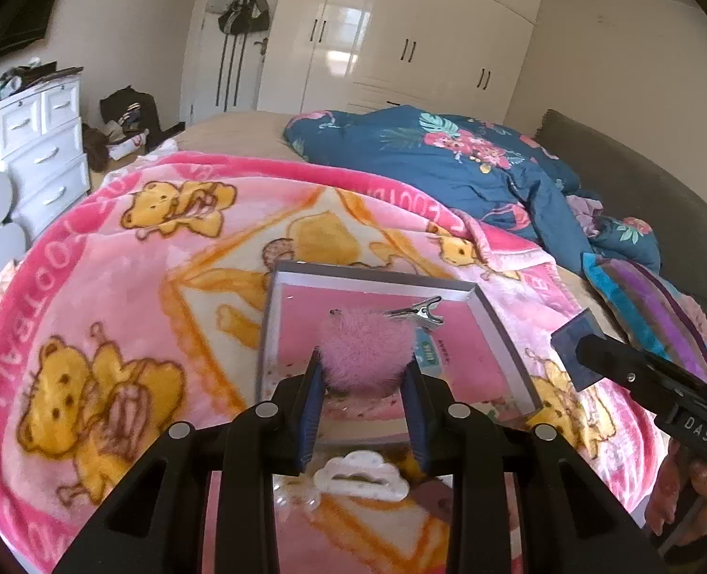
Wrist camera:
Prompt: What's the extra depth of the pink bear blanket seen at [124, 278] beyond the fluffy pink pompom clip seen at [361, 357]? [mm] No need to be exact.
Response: 201 mm

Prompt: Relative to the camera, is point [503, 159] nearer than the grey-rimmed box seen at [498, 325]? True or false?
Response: false

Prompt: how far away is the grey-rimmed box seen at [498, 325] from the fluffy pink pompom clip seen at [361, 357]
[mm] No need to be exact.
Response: 340 mm

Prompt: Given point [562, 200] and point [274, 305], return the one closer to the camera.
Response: point [274, 305]

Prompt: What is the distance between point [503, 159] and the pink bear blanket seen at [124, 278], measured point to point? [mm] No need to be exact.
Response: 785 mm

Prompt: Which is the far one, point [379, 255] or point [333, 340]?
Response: point [379, 255]

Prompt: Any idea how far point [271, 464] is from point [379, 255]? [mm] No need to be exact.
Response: 432 mm

